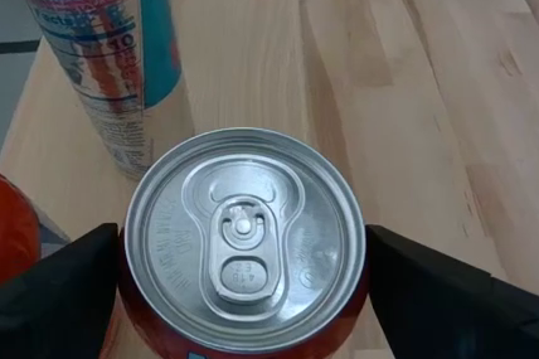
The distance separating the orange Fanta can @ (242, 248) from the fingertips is 0.020 m.
